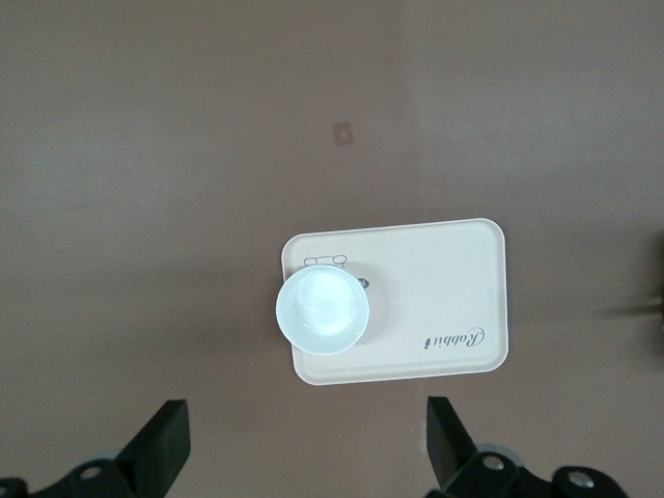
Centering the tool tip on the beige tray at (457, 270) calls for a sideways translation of eighteen centimetres to the right.
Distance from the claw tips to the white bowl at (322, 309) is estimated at thirty-nine centimetres.
